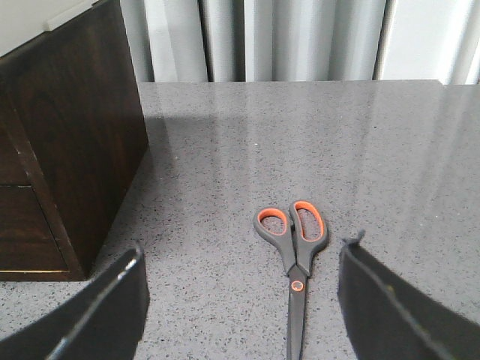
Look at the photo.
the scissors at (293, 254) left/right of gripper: Right
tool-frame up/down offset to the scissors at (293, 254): Down: 12.8 centimeters
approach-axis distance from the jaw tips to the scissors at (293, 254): 20.5 centimeters
